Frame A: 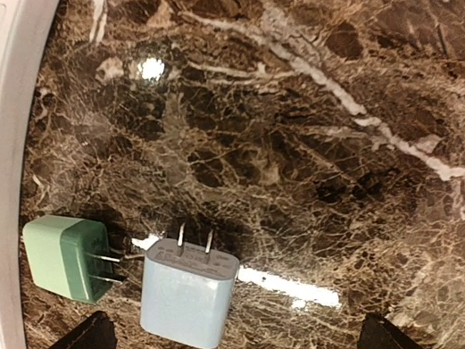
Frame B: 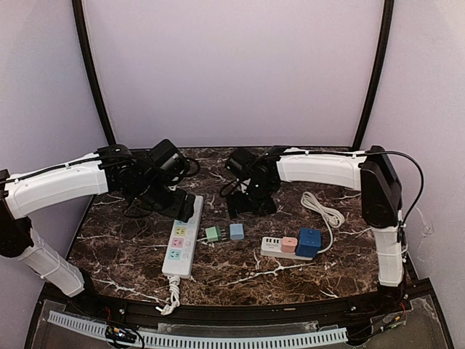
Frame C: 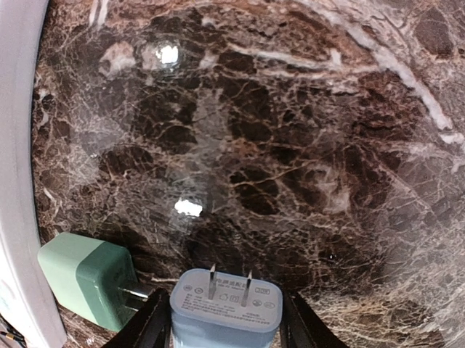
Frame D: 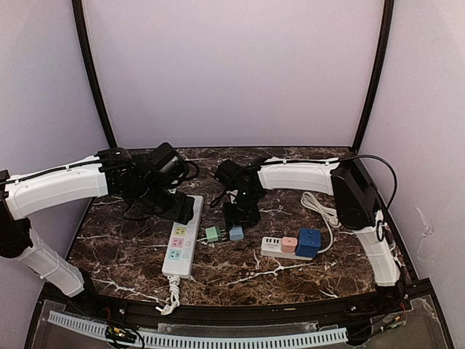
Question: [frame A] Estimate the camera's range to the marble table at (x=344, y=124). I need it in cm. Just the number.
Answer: 12.6

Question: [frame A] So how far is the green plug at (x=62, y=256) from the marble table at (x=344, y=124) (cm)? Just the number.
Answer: 14.7

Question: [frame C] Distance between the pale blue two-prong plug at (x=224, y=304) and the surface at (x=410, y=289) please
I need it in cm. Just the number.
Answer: 8.5

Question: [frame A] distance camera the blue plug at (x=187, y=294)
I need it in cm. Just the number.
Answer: 12.4

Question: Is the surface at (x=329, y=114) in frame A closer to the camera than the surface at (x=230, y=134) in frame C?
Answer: No.

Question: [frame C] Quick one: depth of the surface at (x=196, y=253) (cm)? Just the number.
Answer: 9.9

